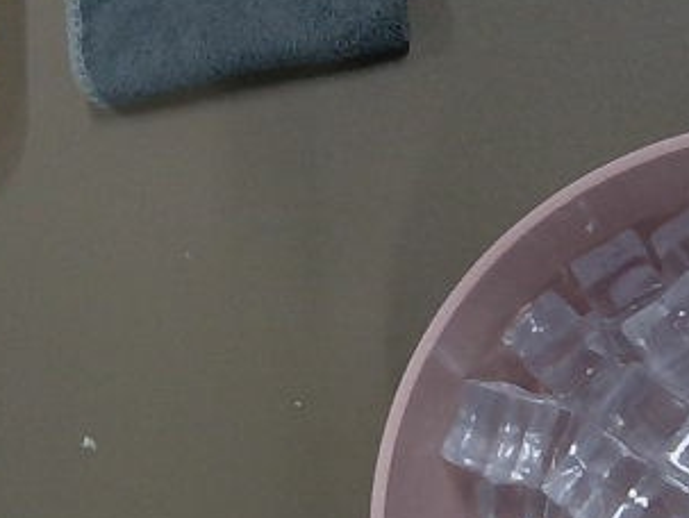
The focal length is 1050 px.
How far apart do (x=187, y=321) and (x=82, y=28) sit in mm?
112

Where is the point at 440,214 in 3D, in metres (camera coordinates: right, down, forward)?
(0.032, -0.015, 0.357)

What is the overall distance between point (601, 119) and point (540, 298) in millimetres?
87

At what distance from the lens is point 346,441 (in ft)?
1.184

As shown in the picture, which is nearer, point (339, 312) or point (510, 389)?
point (510, 389)

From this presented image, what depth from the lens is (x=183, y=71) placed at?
14.93 inches

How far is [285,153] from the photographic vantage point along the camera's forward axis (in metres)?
0.377

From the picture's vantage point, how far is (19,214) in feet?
1.347

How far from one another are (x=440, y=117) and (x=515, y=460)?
0.131m

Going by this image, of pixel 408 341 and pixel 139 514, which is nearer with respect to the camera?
pixel 408 341

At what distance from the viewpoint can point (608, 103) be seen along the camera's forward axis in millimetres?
342

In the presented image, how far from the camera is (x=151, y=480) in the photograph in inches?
15.10

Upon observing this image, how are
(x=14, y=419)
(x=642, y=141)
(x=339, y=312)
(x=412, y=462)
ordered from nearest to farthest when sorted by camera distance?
(x=412, y=462) < (x=642, y=141) < (x=339, y=312) < (x=14, y=419)

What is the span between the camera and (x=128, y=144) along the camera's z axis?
0.398 meters

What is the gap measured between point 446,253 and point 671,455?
0.374 ft

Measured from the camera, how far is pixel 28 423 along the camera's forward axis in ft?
1.319

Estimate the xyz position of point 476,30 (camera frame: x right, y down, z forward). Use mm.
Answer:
(45, -77, 359)

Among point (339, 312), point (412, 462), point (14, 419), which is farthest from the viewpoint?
point (14, 419)

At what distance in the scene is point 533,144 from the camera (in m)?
0.349

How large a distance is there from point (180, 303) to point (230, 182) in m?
0.047

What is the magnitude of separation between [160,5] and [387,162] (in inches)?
3.93

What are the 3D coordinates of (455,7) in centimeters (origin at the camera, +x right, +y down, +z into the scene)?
(3.8, -8.5, 36.2)
